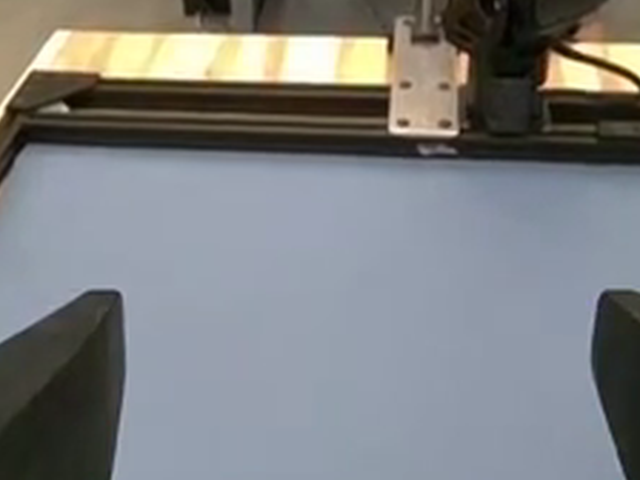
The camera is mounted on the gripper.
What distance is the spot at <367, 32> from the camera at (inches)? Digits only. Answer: 84.7
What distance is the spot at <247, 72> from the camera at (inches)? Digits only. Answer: 29.4
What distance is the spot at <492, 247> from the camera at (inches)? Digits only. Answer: 23.2
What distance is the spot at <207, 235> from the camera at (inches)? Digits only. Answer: 23.7
